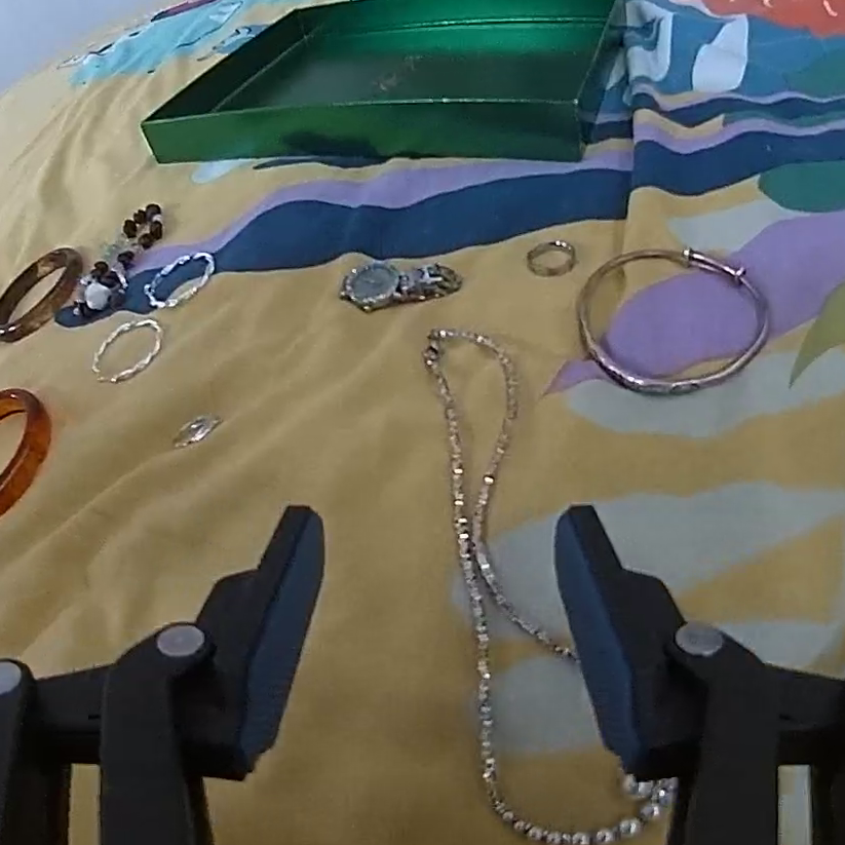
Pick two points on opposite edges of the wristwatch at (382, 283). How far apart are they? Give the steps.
Actual size ≈ 5.0 cm
Edge pixels: (340, 292), (453, 270)
Size in pixels = √((453 − 340)² + (292 − 270)²) = 115 px
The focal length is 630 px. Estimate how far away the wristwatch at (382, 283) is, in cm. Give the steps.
Depth = focal length × actual size ÷ size in pixels = 630 × 5.0 ÷ 115 = 27.4 cm
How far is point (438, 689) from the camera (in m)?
0.147
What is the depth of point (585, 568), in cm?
9.6
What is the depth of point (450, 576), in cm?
16.8
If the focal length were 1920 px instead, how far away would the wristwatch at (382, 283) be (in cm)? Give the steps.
Depth = focal length × actual size ÷ size in pixels = 1920 × 5.0 ÷ 115 = 83.5 cm
